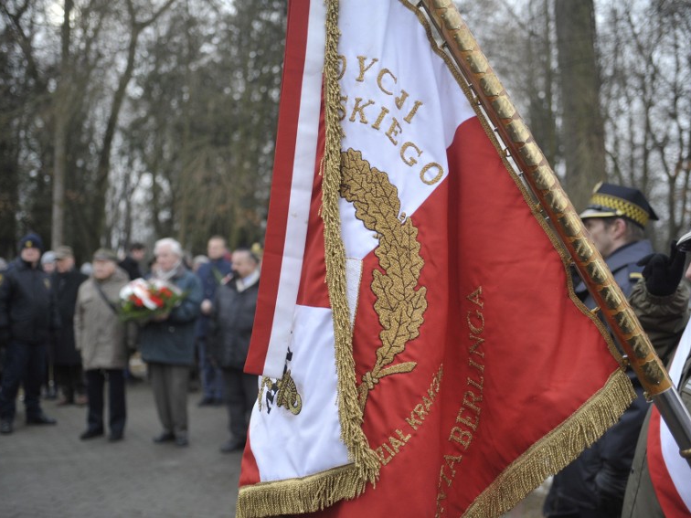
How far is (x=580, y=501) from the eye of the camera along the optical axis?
12.7 feet

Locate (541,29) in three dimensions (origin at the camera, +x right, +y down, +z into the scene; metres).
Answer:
(3.32, -3.88, 11.11)

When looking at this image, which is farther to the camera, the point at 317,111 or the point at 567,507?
the point at 567,507

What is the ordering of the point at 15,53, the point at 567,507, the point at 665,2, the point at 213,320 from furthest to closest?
1. the point at 15,53
2. the point at 213,320
3. the point at 665,2
4. the point at 567,507

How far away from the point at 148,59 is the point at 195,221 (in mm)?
4741

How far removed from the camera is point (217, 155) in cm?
1906

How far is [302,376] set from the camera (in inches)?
77.8

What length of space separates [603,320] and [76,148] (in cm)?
2473

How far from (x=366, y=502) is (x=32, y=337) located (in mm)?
7117

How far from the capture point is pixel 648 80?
9.36 m

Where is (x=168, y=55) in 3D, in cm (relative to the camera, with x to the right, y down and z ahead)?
(-492, -567, 1831)

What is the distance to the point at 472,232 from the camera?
6.86 feet

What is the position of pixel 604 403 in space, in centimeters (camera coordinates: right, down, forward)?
(75, 42, 191)

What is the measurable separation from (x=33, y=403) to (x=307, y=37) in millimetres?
7605

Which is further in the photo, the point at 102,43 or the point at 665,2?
the point at 102,43

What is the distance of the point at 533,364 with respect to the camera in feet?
6.43

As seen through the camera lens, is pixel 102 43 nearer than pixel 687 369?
No

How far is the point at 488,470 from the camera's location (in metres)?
2.05

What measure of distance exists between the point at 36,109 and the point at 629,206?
1514 cm

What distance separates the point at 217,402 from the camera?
9.88m

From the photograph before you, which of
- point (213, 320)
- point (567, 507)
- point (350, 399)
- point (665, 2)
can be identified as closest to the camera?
point (350, 399)

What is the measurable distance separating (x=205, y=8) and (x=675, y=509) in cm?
1736

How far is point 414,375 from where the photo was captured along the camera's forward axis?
194 centimetres
